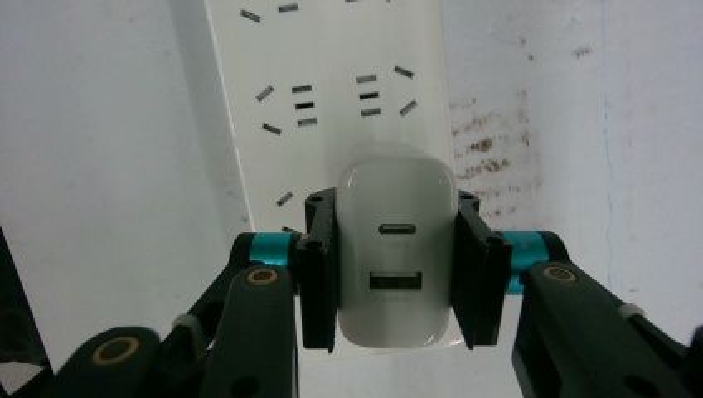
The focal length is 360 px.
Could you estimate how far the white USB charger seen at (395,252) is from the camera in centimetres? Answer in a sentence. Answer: That's 9.2 centimeters.
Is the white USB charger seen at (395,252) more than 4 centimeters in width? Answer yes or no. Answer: no
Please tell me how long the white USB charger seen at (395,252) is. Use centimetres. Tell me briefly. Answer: close to 5.2 centimeters
